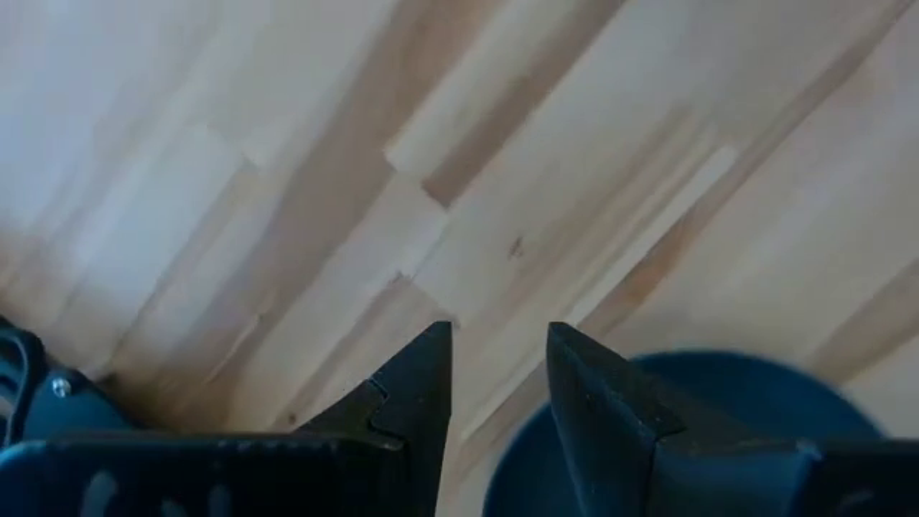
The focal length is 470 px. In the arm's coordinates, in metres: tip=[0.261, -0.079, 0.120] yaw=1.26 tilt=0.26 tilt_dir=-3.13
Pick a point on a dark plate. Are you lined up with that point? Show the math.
Dark plate: at (747, 395)
Going straight down, the gripper lands at: (505, 273)
Offset right in the image ≈ 0.115 m
Offset up in the image ≈ -0.056 m
Image right, in the arm's axes = (cos(yaw), sin(yaw)) = (cos(1.26), sin(1.26)) = (0.306, 0.952)
Image up, in the arm's axes = (-sin(yaw), cos(yaw)) = (-0.952, 0.306)
Move = offset right · image right + offset up · image up = 0.115 · (0.306, 0.952) + (-0.056) · (-0.952, 0.306) = (0.089, 0.092) m
New position = tip + move = (0.261, -0.079) + (0.089, 0.092) = (0.350, 0.013) m
Distance to move = √(0.089² + 0.092²) = 0.128 m
Lined up (within 0.02 m)? 0.128 ≥ 0.02, so no
